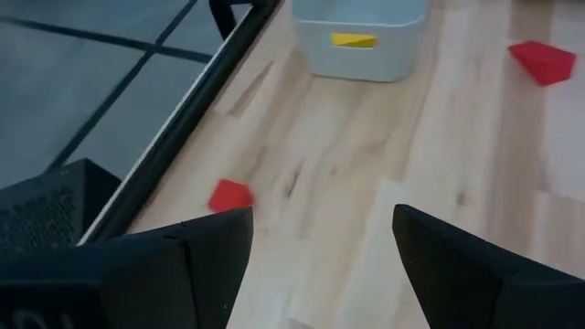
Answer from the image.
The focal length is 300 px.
If the red wedge drifted to the left in the image, would it gain clearance from the small red cube at x=229, y=195?
no

To touch the red wedge and then the small red cube at x=229, y=195, should the gripper travel to the left or right?
left

